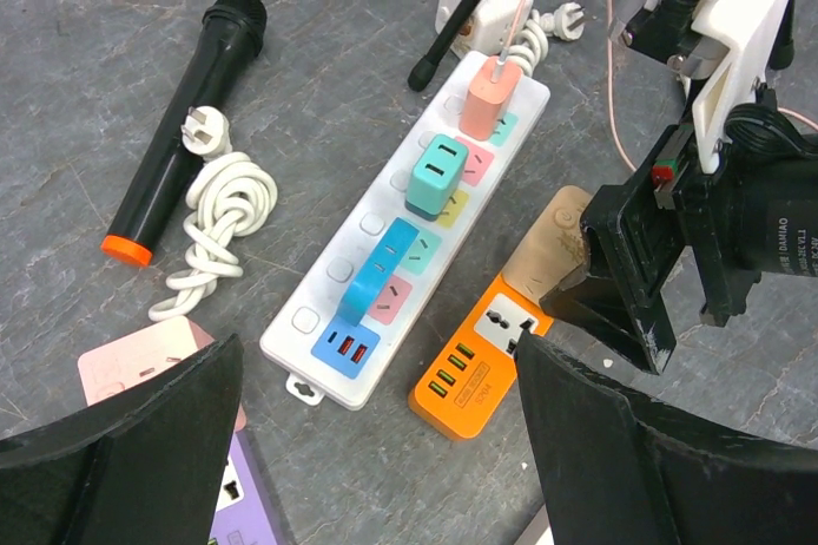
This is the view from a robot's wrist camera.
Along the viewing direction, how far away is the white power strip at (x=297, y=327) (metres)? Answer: 0.331 metres
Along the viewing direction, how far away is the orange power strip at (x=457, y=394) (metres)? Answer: 0.323 metres
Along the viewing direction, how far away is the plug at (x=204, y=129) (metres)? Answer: 0.356 metres
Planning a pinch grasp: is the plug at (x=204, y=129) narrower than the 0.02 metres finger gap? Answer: no
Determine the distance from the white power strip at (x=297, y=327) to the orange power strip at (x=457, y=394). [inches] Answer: 4.4 inches
